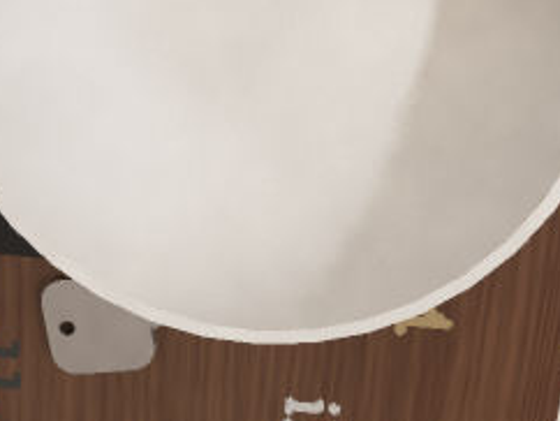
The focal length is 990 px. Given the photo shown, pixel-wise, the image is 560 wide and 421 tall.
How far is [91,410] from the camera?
0.851 feet

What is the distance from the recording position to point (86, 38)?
217 mm

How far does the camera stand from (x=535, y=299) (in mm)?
243

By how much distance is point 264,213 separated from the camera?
0.741 ft

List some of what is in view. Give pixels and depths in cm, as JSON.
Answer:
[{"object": "bowl", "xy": [274, 15], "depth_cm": 21.7}, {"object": "key", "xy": [93, 331], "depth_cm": 24.8}]

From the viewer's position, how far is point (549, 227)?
0.236m

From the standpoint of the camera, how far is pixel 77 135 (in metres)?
0.217

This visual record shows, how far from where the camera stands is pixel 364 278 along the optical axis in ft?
0.705
